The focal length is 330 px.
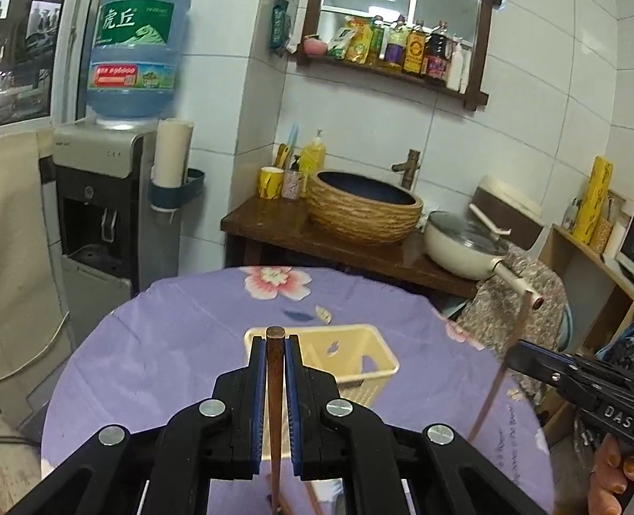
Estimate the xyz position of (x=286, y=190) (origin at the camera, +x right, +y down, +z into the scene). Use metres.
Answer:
(-0.113, -0.251, 1.199)

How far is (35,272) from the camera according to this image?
724 mm

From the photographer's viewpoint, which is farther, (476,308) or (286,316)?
(476,308)

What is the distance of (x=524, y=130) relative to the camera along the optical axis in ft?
3.55

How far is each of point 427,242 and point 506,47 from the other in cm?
91.3

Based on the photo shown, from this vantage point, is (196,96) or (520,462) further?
(196,96)

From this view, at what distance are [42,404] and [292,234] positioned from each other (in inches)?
42.70

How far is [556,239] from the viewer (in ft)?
3.93

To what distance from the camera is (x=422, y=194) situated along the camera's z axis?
1264 millimetres

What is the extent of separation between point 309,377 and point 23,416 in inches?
48.47

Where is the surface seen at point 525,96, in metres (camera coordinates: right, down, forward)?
(0.877, -0.649, 1.022)

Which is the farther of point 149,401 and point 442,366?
point 442,366

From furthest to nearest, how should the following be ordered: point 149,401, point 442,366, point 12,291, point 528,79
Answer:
point 528,79 > point 12,291 > point 442,366 > point 149,401

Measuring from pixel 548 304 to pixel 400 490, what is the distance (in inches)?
43.63

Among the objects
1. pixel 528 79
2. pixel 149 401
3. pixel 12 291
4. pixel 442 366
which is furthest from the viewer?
pixel 528 79

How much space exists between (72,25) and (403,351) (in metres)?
1.22

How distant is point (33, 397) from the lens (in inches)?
28.38

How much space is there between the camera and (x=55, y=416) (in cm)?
26.9

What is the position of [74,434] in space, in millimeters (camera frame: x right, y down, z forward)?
(-278, 212, 262)

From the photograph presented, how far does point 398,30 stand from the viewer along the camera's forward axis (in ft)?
3.13

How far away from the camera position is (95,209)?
0.78 meters

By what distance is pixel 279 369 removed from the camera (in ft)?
0.39

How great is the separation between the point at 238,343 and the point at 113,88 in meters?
0.70
